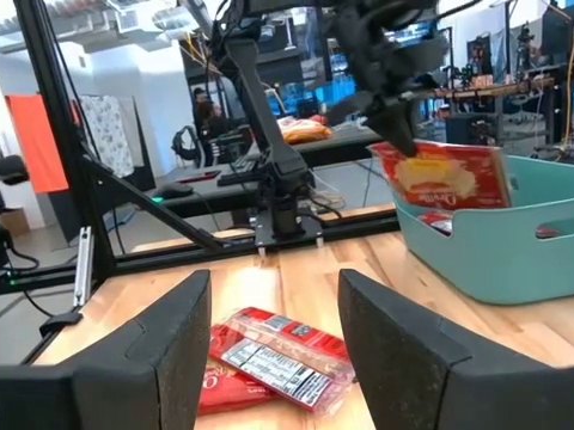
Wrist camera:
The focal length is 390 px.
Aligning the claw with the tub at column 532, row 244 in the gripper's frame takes 28.0 cm right and 10.5 cm down.
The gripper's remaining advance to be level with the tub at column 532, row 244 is 25.4 cm.
